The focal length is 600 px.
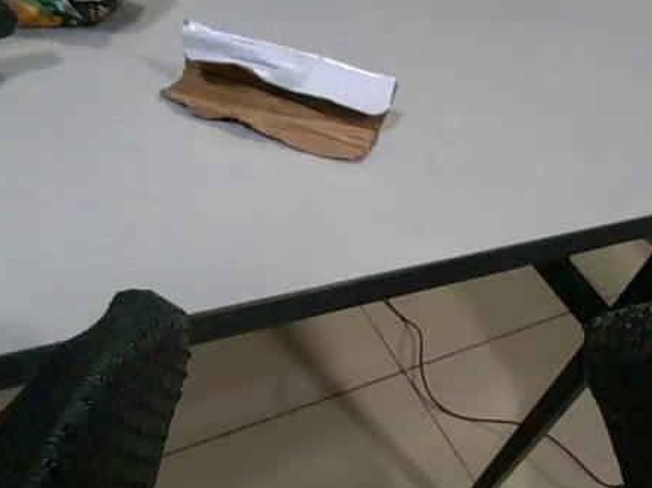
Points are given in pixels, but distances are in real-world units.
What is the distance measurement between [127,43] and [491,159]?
0.566ft

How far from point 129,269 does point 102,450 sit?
0.12 meters

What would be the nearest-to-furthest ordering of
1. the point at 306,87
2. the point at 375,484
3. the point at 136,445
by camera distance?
the point at 136,445, the point at 306,87, the point at 375,484

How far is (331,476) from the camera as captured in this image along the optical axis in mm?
887

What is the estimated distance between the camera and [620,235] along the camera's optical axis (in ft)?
0.83

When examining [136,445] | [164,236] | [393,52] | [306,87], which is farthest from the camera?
[393,52]

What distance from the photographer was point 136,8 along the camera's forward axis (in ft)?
1.00

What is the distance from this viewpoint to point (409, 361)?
3.517 feet

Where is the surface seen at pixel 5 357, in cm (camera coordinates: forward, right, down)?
(15.8, -8.4, 3.0)

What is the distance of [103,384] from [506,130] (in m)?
0.25

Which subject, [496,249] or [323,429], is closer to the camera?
[496,249]

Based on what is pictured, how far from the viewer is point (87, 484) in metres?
0.07

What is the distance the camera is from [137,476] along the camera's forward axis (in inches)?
3.12

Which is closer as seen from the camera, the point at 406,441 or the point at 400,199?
the point at 400,199

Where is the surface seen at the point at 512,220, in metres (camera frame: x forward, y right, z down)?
(0.234, 0.074, -0.009)

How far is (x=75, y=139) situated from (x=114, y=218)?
0.148ft

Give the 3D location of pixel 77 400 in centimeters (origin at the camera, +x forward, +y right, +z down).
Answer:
(6.6, -2.8, 1.7)

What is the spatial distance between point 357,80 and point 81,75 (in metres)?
0.12

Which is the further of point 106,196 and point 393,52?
point 393,52

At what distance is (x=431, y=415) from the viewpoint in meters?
0.99

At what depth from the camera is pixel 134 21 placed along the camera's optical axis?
0.974 ft

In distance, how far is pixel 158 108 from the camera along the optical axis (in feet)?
0.81

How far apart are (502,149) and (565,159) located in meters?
0.03
